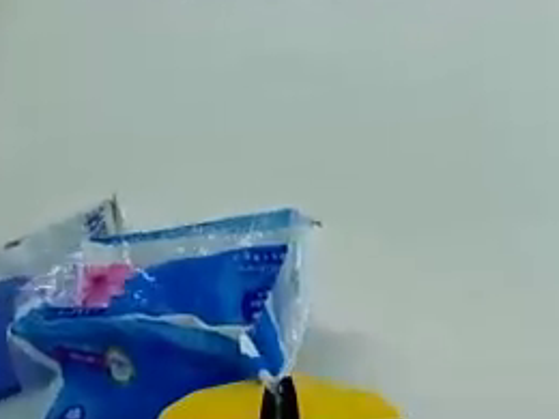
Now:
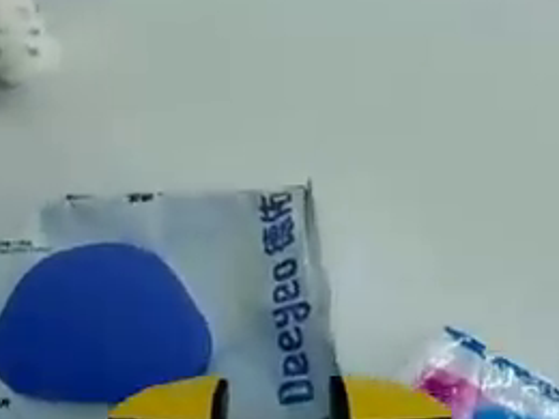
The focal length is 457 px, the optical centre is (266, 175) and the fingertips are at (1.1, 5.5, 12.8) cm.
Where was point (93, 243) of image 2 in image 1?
out of view
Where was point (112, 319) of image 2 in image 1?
[11, 330]
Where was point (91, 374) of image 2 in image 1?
[9, 377]
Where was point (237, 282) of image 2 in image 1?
[82, 278]
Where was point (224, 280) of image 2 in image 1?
[74, 280]
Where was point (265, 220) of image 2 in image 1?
[90, 230]
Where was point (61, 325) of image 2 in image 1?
out of view
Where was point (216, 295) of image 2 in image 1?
[71, 292]
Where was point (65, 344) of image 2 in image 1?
out of view
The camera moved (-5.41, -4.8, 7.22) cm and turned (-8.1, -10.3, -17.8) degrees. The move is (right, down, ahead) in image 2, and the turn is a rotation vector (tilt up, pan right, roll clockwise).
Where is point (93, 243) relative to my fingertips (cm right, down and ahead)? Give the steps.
In image 1: out of view, so can't triangulate
Depth ≈ 20.4 cm
Right of the camera ≈ -8.2 cm
Down from the camera ≈ 3.2 cm
From the fingertips = (right, down, depth) - fingertips = (-8.2, 3.2, 20.4) - (1.1, 5.5, 12.8) = (-9.3, -2.3, 7.6) cm
Between the fingers? no
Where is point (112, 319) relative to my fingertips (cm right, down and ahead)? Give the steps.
In image 1: (11, 330)
Lens distortion: noticeable, but triangulation still works here
With the camera's turn undone = (11, 330) rotated by (8.1, 10.3, 17.8) degrees = (92, 189)
Parallax in y = 189 - 319 = -130 px
Pixels from centre = 189 - 175 = 14 px
Depth = (focal length * move down - pixels from centre * move ahead) / parallax = (457 * (-4.8) - 14 * 7.22) / (-130) = (-2193.6 - 101.08) / (-130) = -2294.68 / (-130) = 17.7 cm
Right of the camera ≈ -6.4 cm
Down from the camera ≈ 6.0 cm
From the fingertips = (right, down, depth) - fingertips = (-6.4, 6.0, 17.7) - (1.1, 5.5, 12.8) = (-7.5, 0.5, 4.9) cm
Between the fingers? no
